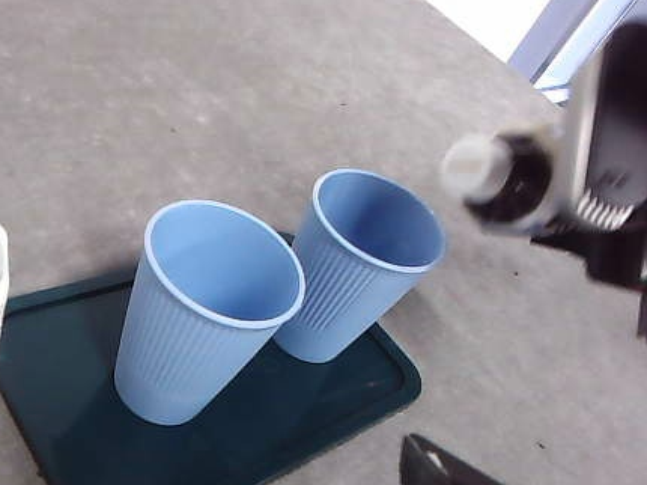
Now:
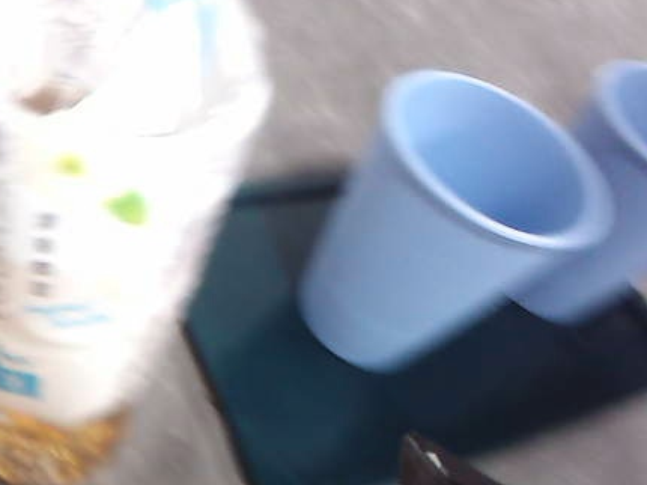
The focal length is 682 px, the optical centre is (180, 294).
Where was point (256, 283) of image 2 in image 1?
[76, 370]
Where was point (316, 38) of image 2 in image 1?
[119, 149]
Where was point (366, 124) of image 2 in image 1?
hidden
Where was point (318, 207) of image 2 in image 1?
[125, 295]
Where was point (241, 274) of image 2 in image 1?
[63, 364]
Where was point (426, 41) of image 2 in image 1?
[212, 141]
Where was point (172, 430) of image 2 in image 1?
out of view
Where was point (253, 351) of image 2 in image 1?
[76, 428]
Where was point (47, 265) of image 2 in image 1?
out of view
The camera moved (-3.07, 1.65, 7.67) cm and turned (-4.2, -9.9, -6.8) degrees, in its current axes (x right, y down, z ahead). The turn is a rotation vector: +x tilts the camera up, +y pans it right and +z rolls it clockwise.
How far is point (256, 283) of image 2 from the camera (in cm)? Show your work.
Match in image 1: (76, 370)
Lens distortion: small
Without the rotation = (76, 370) rotated by (4.2, 9.9, 6.8) degrees = (189, 313)
Shift in x = 189 - 256 = -67 px
Pixels from centre = 189 - 180 = 9 px
Depth = (focal length * move right - pixels from centre * move ahead) / shift = (682 * (-3.07) - 9 * 7.67) / (-67) = (-2093.74 - 69.03) / (-67) = -2162.77 / (-67) = 32.3 cm
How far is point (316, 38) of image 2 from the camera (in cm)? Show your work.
Match in image 1: (119, 149)
Lens distortion: small
Without the rotation = (119, 149) rotated by (4.2, 9.9, 6.8) degrees = (258, 96)
Shift in x = 258 - 316 = -58 px
Pixels from centre = 258 - 180 = 78 px
Depth = (focal length * move right - pixels from centre * move ahead) / shift = (682 * (-3.07) - 78 * 7.67) / (-58) = (-2093.74 - 598.26) / (-58) = -2692 / (-58) = 46.4 cm
